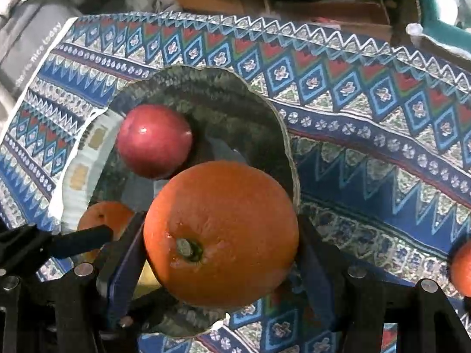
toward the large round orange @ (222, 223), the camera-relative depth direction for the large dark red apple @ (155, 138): closer
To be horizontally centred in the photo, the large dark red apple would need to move right.
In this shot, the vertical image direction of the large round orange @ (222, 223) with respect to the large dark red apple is down.
